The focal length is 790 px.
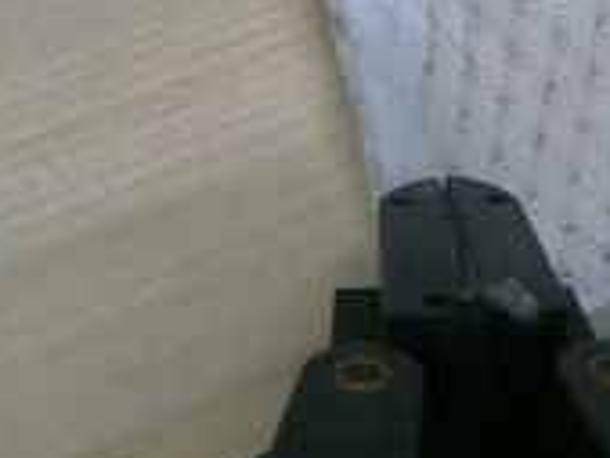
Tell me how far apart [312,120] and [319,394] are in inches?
2.33

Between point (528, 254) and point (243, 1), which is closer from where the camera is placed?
point (528, 254)

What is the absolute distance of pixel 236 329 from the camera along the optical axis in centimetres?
11.6

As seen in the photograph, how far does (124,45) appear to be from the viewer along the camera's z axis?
11.7 cm

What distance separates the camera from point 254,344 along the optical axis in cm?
11.6

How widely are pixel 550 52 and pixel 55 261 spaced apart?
0.084 meters

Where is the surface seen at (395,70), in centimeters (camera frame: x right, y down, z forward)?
(1.3, -2.4, 11.5)

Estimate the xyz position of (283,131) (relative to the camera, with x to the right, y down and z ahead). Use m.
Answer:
(-0.003, -0.015, 0.118)

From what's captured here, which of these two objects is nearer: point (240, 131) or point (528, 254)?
point (528, 254)

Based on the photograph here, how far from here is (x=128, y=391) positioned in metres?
0.114

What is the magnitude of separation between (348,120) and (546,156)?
0.031 metres

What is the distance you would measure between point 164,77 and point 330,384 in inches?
2.50

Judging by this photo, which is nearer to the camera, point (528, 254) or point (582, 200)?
point (528, 254)

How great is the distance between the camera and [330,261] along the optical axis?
0.390 ft

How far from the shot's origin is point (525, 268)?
81mm

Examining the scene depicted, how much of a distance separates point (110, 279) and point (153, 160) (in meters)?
0.018

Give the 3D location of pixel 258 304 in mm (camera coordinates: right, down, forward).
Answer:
(-7, 11, 116)

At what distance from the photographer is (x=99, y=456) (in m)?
0.113

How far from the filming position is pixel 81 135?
115 millimetres

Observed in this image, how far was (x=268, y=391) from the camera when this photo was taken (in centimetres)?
11.6
